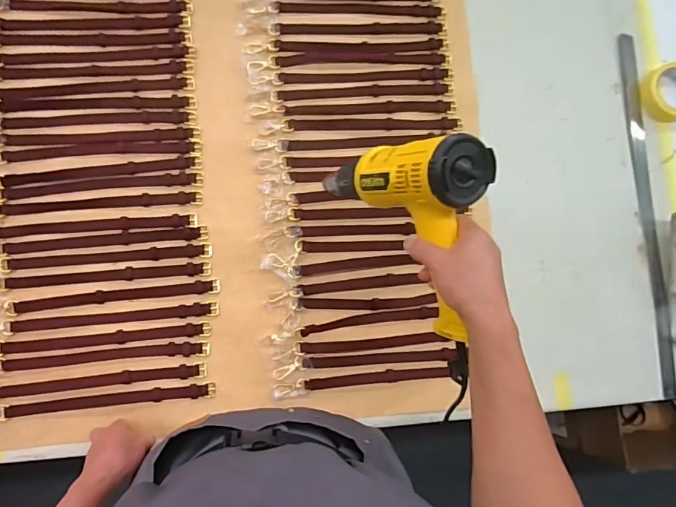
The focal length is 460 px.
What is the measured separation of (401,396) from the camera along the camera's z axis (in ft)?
2.268

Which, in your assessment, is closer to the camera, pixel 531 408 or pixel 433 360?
pixel 531 408

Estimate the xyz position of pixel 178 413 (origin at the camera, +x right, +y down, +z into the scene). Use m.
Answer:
(-0.231, 0.230, 0.622)

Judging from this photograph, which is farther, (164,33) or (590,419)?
(590,419)

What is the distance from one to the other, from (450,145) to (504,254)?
41.9cm

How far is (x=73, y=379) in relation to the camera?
1.964 ft

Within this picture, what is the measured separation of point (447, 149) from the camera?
1.426 ft

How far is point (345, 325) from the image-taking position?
690mm

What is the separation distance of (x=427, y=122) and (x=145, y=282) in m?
0.510

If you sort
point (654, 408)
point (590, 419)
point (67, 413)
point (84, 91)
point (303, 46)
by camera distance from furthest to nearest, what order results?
point (654, 408) → point (590, 419) → point (303, 46) → point (84, 91) → point (67, 413)

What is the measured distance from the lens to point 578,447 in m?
1.367

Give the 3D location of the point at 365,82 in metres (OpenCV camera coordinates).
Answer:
(0.039, -0.275, 0.766)

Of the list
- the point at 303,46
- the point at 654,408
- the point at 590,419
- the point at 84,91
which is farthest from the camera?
the point at 654,408

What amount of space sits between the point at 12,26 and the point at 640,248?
105.0cm

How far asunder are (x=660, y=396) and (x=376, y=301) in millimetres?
485

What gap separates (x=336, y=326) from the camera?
0.687 metres

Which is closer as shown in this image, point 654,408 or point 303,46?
point 303,46

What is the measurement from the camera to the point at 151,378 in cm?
61.3

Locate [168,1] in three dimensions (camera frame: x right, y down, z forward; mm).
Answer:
(-269, -396, 706)

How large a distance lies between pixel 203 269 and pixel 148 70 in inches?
12.69

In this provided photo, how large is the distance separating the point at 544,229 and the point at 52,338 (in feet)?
2.534

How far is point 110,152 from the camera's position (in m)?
0.657

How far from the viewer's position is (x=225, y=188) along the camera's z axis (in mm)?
686
